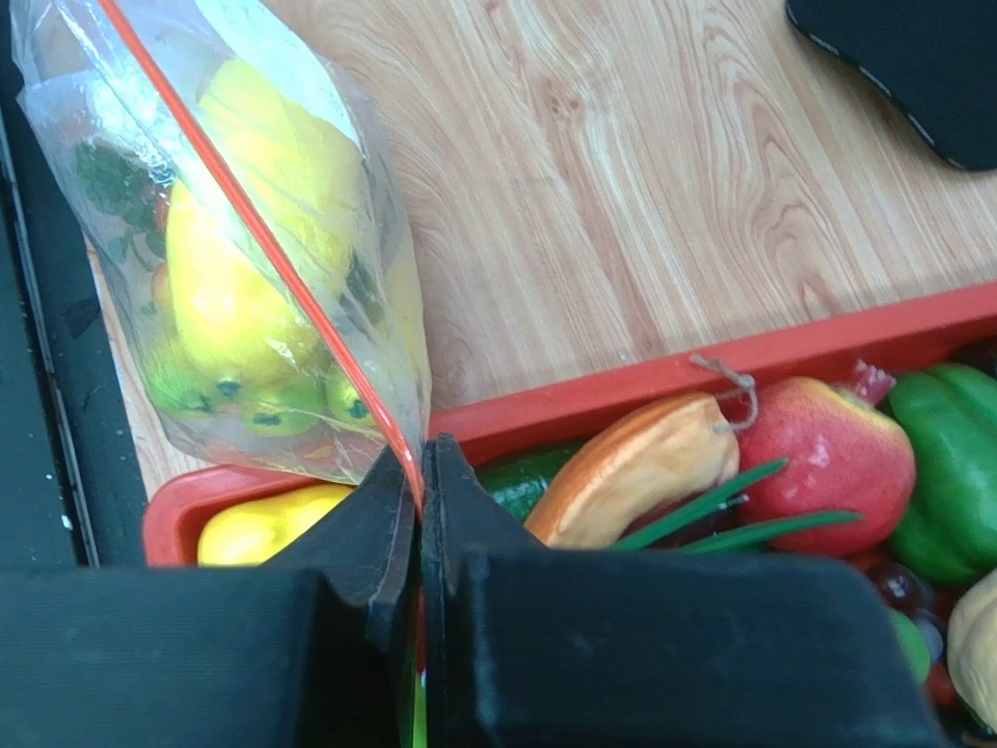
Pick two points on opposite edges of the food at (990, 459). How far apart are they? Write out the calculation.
Physical size ≈ 8.0 cm
Edges: (990, 378), (992, 568)
Size in the image = √((992 − 990)² + (568 − 378)²) = 190 px
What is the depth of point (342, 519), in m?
0.096
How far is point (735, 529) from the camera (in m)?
0.255
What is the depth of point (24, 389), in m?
0.342
